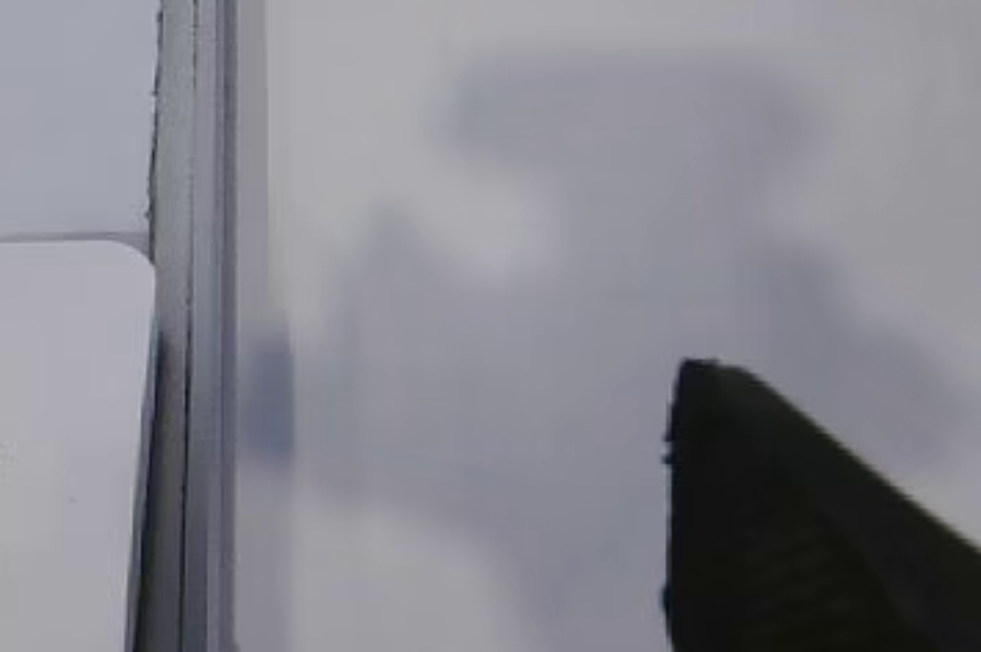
Query: Would you say the eraser @ 40,443 is less than 8.7 centimetres from the gripper's fingertips?
Result: No.
